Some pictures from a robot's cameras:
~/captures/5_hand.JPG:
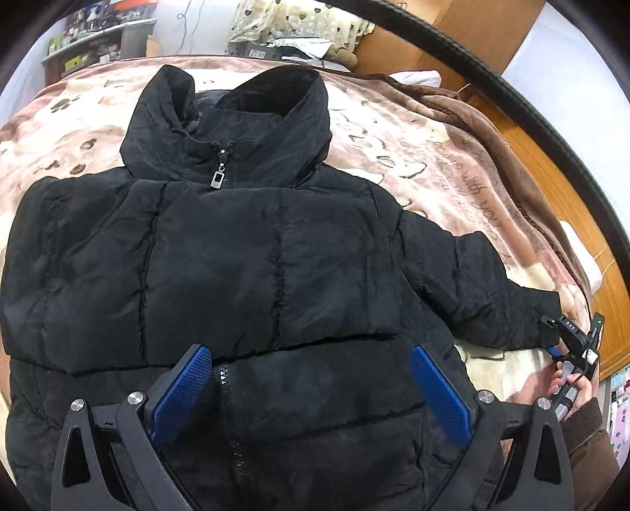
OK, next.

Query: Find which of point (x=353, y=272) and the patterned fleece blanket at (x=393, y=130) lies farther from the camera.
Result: The patterned fleece blanket at (x=393, y=130).
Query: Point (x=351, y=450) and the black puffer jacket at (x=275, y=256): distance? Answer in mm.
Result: 155 millimeters.
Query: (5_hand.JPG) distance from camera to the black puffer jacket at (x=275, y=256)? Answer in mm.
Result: 172 millimeters.
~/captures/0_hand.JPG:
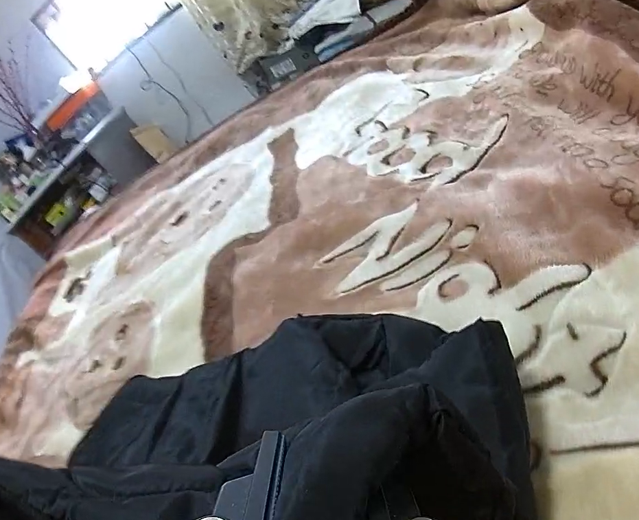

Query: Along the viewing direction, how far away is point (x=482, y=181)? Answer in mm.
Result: 456 millimeters.
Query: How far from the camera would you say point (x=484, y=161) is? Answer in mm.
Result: 481 millimeters.
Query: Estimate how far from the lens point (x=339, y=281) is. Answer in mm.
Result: 476 millimeters.
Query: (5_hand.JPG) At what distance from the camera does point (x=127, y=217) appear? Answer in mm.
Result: 131 millimeters.
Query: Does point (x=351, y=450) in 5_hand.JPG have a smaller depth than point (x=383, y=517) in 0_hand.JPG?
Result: No.
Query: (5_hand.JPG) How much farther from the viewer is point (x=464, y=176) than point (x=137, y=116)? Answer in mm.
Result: 294 millimeters.
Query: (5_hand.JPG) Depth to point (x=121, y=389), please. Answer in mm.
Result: 111 millimeters.
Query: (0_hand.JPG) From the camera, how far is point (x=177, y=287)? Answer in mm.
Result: 669 millimeters.
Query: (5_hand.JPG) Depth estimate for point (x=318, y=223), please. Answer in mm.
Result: 204 millimeters.
